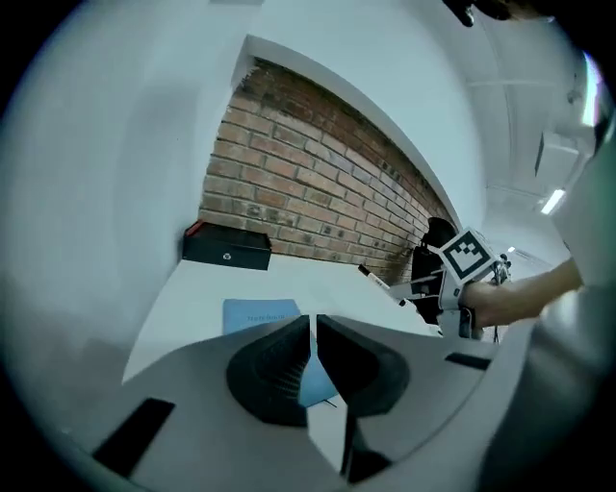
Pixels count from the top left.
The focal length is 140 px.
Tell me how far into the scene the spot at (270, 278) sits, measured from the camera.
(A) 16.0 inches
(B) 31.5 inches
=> A
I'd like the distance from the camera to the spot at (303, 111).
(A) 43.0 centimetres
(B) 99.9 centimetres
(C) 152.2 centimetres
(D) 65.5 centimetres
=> A
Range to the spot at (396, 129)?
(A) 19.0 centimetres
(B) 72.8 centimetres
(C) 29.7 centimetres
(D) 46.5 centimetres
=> D
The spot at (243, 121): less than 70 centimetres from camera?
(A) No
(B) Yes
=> B
